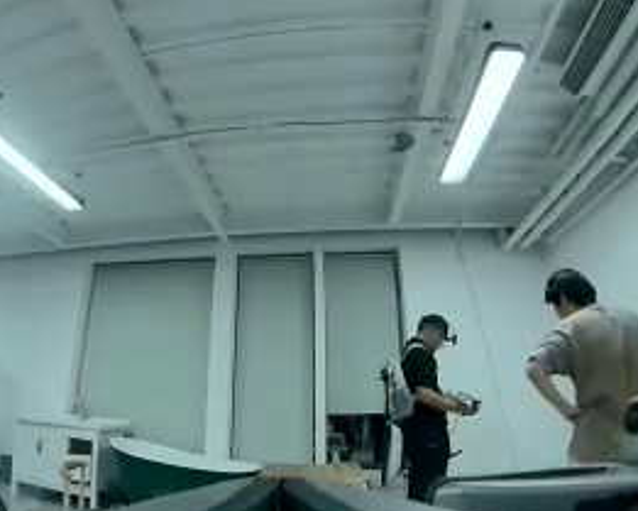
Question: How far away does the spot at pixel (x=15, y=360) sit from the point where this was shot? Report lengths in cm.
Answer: I'd say 331.2 cm.

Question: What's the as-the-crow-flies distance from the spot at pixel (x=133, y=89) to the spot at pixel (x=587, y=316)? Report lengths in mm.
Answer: Close to 2614 mm.

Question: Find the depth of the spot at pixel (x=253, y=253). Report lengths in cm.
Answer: The depth is 385.4 cm.

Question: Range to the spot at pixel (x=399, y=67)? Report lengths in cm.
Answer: Looks like 218.3 cm.

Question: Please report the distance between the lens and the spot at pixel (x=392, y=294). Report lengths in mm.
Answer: Somewhere near 3730 mm.

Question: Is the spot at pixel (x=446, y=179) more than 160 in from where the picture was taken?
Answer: nope

